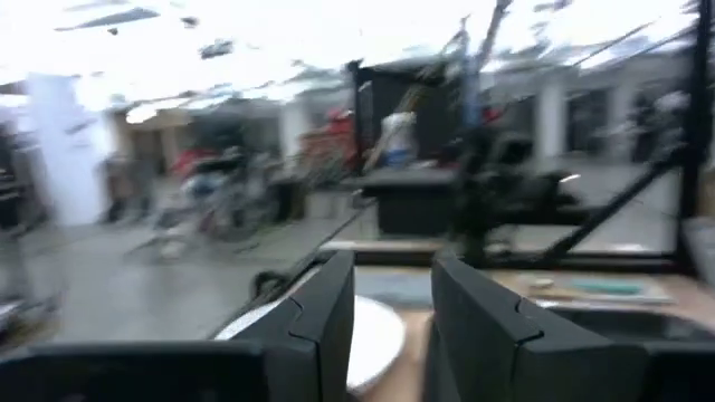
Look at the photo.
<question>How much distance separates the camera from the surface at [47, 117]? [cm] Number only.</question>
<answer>400.3</answer>
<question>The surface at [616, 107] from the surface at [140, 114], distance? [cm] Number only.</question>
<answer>557.5</answer>
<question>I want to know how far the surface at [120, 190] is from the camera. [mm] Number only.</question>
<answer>4639</answer>
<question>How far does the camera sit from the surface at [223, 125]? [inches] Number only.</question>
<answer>182.9</answer>
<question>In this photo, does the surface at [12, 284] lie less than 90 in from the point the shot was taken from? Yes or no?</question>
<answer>no</answer>
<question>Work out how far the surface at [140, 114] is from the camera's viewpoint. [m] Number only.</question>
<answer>4.491</answer>
